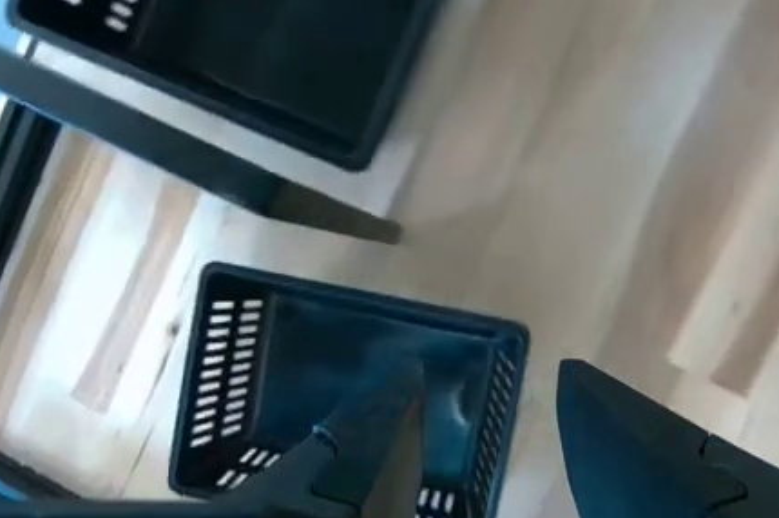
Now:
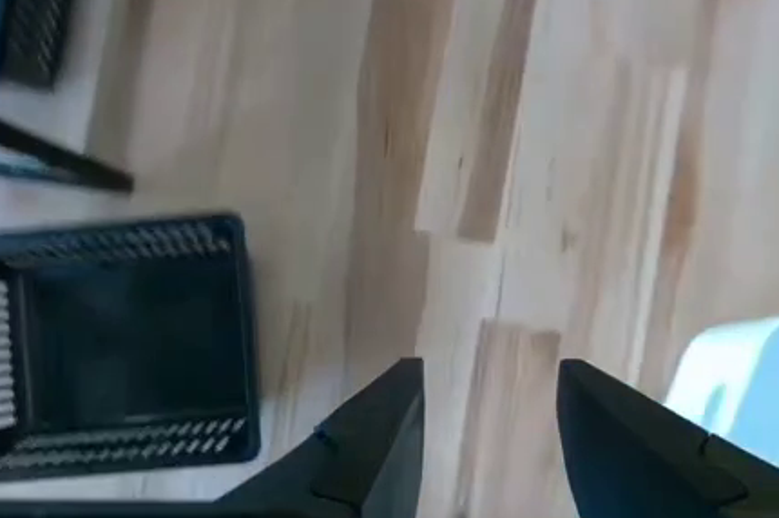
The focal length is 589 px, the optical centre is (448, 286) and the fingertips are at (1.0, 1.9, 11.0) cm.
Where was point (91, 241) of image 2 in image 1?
[366, 303]
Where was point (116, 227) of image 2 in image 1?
[395, 298]
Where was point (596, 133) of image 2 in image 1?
out of view
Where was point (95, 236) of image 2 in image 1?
[372, 299]
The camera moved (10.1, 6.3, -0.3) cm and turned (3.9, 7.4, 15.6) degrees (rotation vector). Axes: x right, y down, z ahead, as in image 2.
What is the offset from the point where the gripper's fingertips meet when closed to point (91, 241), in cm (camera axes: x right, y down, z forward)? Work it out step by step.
Match in image 1: (366, 303)
Lens distortion: small
Without the rotation = (366, 303) rotated by (-3.9, -7.4, -15.6) degrees = (300, 376)
Shift in x = 300 − 91 = 209 px
Pixels from centre = 300 − 448 = -148 px
Depth = (focal length × move right − pixels from centre × move ahead) / shift = (589 × 10.1 − (-148) × (-0.3)) / 209 = (5948.9 − 44.4) / 209 = 5904.5 / 209 = 28.3 cm
Right of the camera ≈ -17.3 cm
Down from the camera ≈ -2.2 cm
From the fingertips = (right, down, depth) − fingertips = (-17.3, -2.2, 28.3) − (1.0, 1.9, 11.0) = (-18.3, -4.1, 17.3) cm
Between the fingers? no
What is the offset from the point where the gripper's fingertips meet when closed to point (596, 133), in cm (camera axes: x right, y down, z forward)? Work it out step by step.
Match in image 1: out of view, so can't triangulate
Depth ≈ 31.7 cm
Right of the camera = (x − centre x) × depth / focal length = (596 − 448) × 31.7 / 589 = 8.0 cm
Down from the camera = (y − centre y) × depth / focal length = (133 − 286) × 31.7 / 589 = -8.2 cm
From the fingertips = (right, down, depth) − fingertips = (8.0, -8.2, 31.7) − (1.0, 1.9, 11.0) = (7.0, -10.1, 20.7) cm
Between the fingers? no
